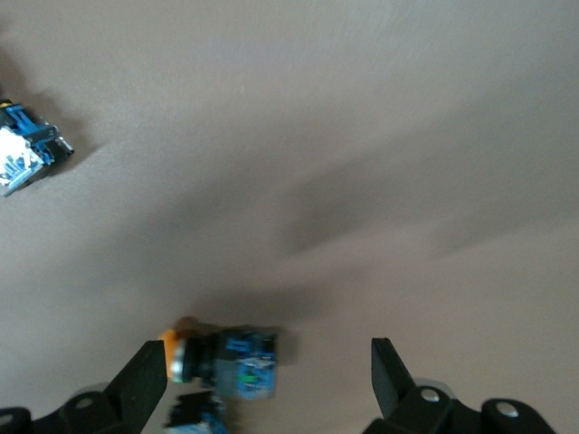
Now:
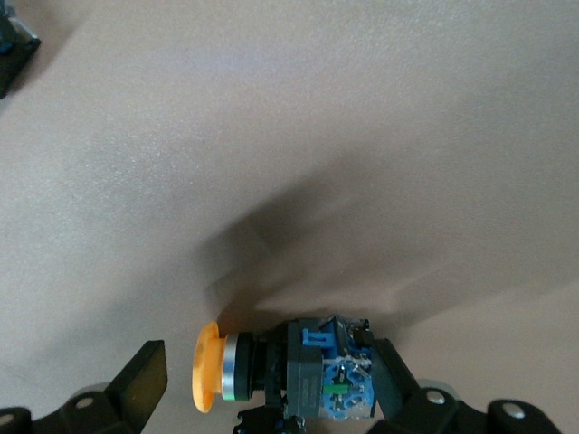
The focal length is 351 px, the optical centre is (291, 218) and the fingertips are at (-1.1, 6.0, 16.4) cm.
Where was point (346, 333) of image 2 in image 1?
[259, 342]
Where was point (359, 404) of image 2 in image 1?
[263, 389]
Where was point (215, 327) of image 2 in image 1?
[173, 333]
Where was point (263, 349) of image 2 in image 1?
[203, 349]
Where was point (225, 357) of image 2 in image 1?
[178, 353]
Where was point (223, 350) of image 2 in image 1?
[176, 348]
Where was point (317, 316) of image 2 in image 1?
[240, 329]
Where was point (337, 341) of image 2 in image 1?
[252, 347]
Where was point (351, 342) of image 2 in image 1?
[261, 348]
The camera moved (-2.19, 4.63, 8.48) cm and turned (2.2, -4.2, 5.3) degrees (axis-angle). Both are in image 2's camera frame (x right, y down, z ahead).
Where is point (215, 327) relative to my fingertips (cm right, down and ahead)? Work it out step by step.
Same point in image 1: (173, 333)
Lens distortion: small
Corrected for the turn = (173, 333) rotated by (-2.2, 4.2, -5.3) degrees = (211, 355)
Disparity in y = 355 - 327 = 28 px
Pixels from centre = 355 - 218 = 137 px
Depth = (focal length * move down - pixels from centre * move ahead) / disparity = (351 * 4.63 - 137 * 8.48) / 28 = (1625.13 - 1161.76) / 28 = 463.37 / 28 = 16.5 cm
Right of the camera = (x - centre x) * depth / focal length = (215 - 291) * 16.5 / 351 = -3.6 cm
Down from the camera = (y - centre y) * depth / focal length = (327 - 218) * 16.5 / 351 = 5.1 cm
From the fingertips = (right, down, depth) - fingertips = (-3.6, 5.1, 16.5) - (-1.1, 6.0, 16.4) = (-2.5, -0.9, 0.1) cm
Between the fingers? maybe
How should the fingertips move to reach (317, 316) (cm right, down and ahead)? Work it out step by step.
Same point in image 1: (240, 329)
Lens distortion: small
Corrected for the turn = (240, 329) rotated by (-2.2, 4.2, -5.3) degrees = (277, 346)
Disparity in x = 277 - 317 = -40 px
Pixels from centre = 277 - 291 = -14 px
Depth = (focal length * move right - pixels from centre * move ahead) / disparity = (351 * (-2.19) - (-14) * 8.48) / (-40) = (-768.69 - (-118.72)) / (-40) = -649.97 / (-40) = 16.2 cm
Right of the camera = (x - centre x) * depth / focal length = (317 - 291) * 16.2 / 351 = 1.2 cm
Down from the camera = (y - centre y) * depth / focal length = (316 - 218) * 16.2 / 351 = 4.5 cm
From the fingertips = (right, down, depth) - fingertips = (1.2, 4.5, 16.2) - (-1.1, 6.0, 16.4) = (2.3, -1.5, -0.2) cm
Between the fingers? maybe
